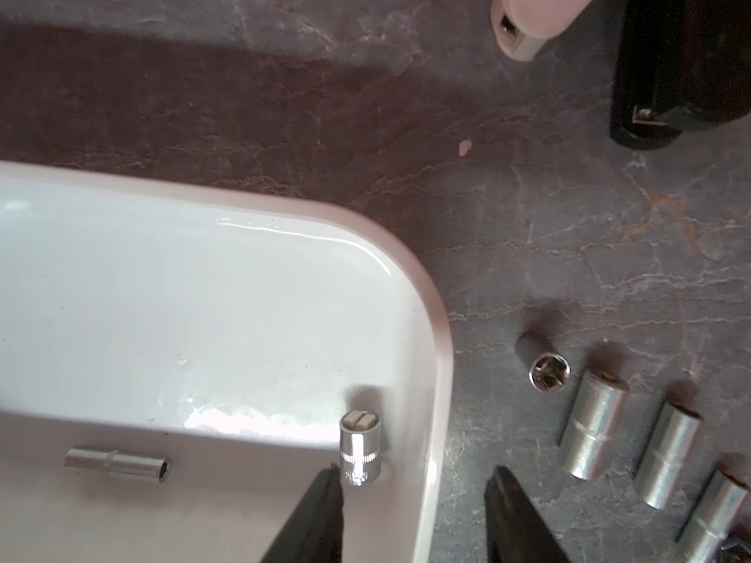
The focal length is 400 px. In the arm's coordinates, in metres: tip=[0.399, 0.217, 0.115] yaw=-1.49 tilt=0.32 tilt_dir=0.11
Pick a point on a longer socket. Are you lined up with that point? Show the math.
Longer socket: at (705, 533)
Going straight down, the gripper lands at: (412, 351)
Error right in the picture ≈ 0.151 m
Error up in the picture ≈ -0.090 m
Picture right, in the arm's axes = (cos(yaw), sin(yaw)) = (cos(-1.49), sin(-1.49)) = (0.081, -0.997)
Picture up, in the arm's axes = (-sin(yaw), cos(yaw)) = (0.997, 0.081)
Move = error right · picture right + error up · picture up = 0.151 · (0.081, -0.997) + (-0.090) · (0.997, 0.081) = (-0.077, -0.158) m
Goal = tip + move = (0.399, 0.217) + (-0.077, -0.158) = (0.322, 0.059) m
Length of the move = √((-0.077)² + (-0.158)²) = 0.176 m
Lined up (within 0.02 m)? 0.176 ≥ 0.02, so no
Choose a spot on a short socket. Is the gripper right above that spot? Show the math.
Short socket: at (602, 393)
Going straight down, the gripper lands at: (412, 351)
Error right in the picture ≈ 0.088 m
Error up in the picture ≈ -0.015 m
Picture right, in the arm's axes = (cos(yaw), sin(yaw)) = (cos(-1.49), sin(-1.49)) = (0.081, -0.997)
Picture up, in the arm's axes = (-sin(yaw), cos(yaw)) = (0.997, 0.081)
Move = error right · picture right + error up · picture up = 0.088 · (0.081, -0.997) + (-0.015) · (0.997, 0.081) = (-0.008, -0.089) m
Goal = tip + move = (0.399, 0.217) + (-0.008, -0.089) = (0.391, 0.128) m
Length of the move = √((-0.008)² + (-0.089)²) = 0.089 m
Lined up (within 0.02 m)? 0.089 ≥ 0.02, so no
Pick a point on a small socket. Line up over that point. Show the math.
Small socket: at (362, 462)
Going straight down, the gripper lands at: (412, 351)
Error right in the picture ≈ -0.023 m
Error up in the picture ≈ -0.051 m
Picture right, in the arm's axes = (cos(yaw), sin(yaw)) = (cos(-1.49), sin(-1.49)) = (0.081, -0.997)
Picture up, in the arm's axes = (-sin(yaw), cos(yaw)) = (0.997, 0.081)
Move = error right · picture right + error up · picture up = -0.023 · (0.081, -0.997) + (-0.051) · (0.997, 0.081) = (-0.053, 0.019) m
Goal = tip + move = (0.399, 0.217) + (-0.053, 0.019) = (0.346, 0.236) m
Length of the move = √((-0.053)² + 0.019²) = 0.056 m
Lined up to begin with (within 0.02 m)? 0.056 ≥ 0.02, so no
